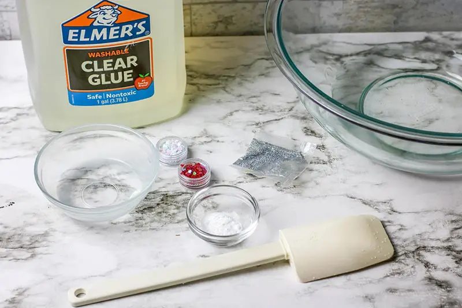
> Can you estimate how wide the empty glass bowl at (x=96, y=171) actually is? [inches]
5 inches
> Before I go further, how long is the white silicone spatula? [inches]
11 inches
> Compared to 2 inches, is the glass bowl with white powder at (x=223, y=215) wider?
yes
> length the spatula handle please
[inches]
7 inches
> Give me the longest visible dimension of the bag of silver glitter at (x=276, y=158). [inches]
3 inches
